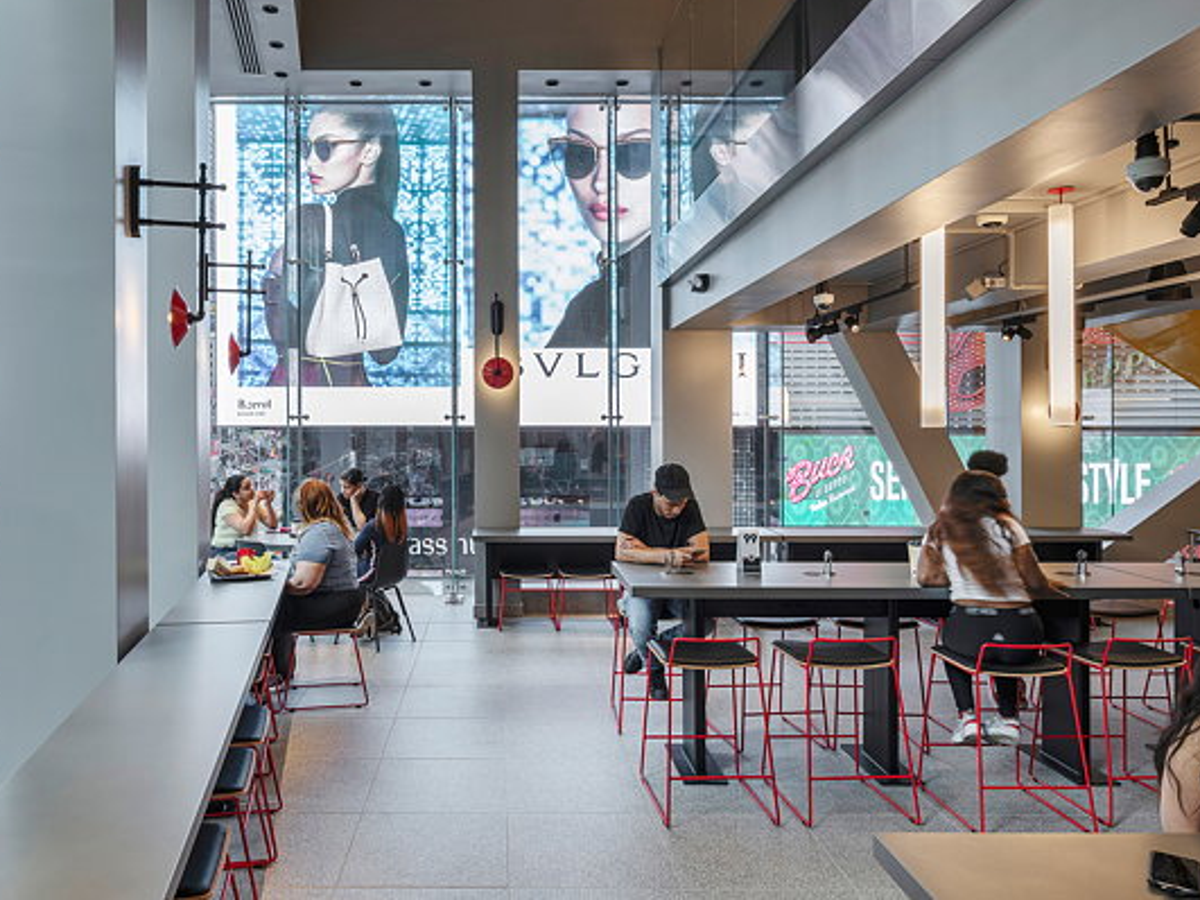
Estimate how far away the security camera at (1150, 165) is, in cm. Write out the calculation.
Endpoints: (1148, 131), (1148, 194)
True span ≈ 21.9 cm
Span in the image = 194 - 131 = 63 px
Focal length ≈ 1030 px
Depth = focal length · true span / span in the image = 1030 · 21.9 / 63 = 358.0 cm
